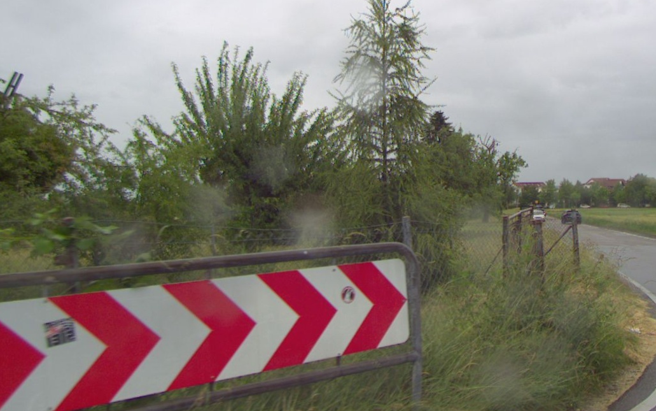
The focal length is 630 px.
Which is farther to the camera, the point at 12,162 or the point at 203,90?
the point at 203,90

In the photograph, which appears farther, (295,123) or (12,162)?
(295,123)

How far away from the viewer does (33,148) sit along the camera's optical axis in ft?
39.0

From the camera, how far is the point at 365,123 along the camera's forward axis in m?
11.0

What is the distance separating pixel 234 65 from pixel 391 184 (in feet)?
39.1

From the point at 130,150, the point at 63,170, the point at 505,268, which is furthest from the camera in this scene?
the point at 130,150

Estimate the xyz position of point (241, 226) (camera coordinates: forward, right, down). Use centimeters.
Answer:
(1891, -253, 59)

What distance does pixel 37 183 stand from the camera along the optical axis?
38.8ft

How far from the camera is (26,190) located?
10971 millimetres

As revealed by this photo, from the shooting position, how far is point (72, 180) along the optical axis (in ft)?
42.1

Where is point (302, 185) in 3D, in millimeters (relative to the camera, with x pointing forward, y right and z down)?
(18380, -714, -576)

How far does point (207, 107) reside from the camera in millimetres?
19290

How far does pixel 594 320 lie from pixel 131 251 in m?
4.86

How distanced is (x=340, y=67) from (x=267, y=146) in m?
7.40

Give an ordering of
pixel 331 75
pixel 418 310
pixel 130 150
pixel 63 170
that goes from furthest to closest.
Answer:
pixel 130 150 > pixel 63 170 > pixel 331 75 > pixel 418 310

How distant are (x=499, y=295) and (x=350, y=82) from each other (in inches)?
273

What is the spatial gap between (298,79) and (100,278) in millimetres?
16854

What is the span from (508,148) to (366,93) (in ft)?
166

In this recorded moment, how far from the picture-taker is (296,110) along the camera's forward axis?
65.7ft

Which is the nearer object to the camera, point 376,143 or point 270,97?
point 376,143

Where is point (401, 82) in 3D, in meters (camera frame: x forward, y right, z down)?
(11.42, 1.37, -2.18)

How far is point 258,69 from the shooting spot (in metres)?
19.9

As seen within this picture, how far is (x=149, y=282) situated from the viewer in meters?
3.16
